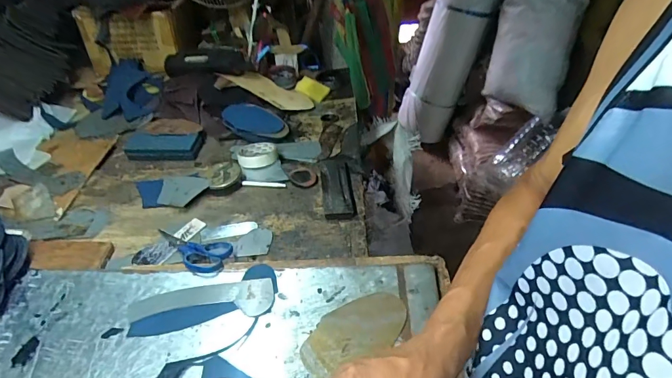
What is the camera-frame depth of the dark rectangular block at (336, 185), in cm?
74.0
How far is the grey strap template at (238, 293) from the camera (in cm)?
54.6
